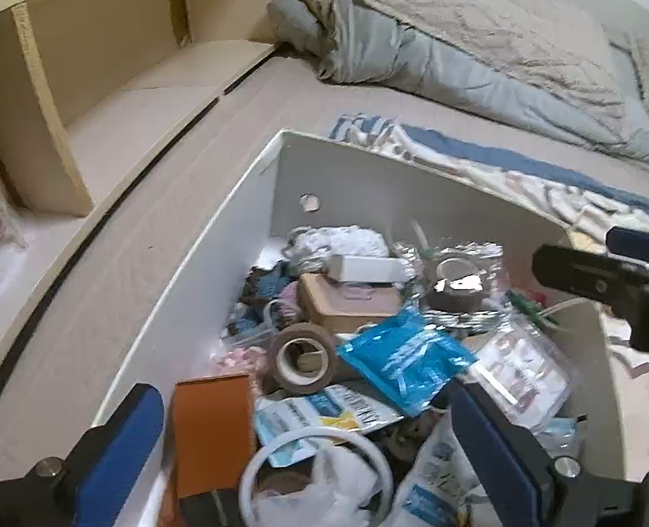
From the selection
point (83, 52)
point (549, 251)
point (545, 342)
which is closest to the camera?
point (549, 251)

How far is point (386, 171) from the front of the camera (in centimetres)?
29.8

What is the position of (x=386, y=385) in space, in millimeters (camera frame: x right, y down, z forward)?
(37, 71, 212)

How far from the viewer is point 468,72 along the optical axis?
660 millimetres

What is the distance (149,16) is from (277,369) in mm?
840

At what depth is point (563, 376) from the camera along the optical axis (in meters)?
0.221

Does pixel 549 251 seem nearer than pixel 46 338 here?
Yes

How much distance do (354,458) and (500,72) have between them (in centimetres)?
78.5

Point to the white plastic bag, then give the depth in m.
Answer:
[314, 515], 0.142 m

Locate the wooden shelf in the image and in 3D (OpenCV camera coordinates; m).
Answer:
(74, 47), at (-0.434, -0.396, 0.482)

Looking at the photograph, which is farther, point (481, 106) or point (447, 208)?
point (481, 106)

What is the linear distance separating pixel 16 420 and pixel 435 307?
1.187ft

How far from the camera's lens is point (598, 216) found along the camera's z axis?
1.476ft

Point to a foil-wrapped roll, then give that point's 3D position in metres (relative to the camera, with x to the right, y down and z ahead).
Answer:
[462, 285], at (0.095, 0.014, 0.249)

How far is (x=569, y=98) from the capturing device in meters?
0.652

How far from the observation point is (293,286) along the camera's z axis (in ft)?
0.955

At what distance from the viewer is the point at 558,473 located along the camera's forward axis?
64 mm

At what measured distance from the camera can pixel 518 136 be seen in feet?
2.168

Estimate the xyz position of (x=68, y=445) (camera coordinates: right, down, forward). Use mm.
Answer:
(-202, 142, 224)

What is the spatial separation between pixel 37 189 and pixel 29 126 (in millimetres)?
90
